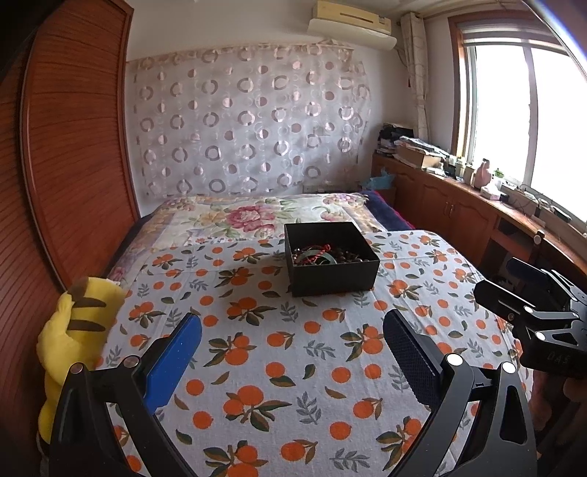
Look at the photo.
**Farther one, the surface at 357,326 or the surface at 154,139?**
surface at 154,139

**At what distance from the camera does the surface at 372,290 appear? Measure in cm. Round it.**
34

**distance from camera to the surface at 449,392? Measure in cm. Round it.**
5

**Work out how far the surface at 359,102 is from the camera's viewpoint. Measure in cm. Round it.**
181

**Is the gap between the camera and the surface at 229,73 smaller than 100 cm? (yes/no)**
no

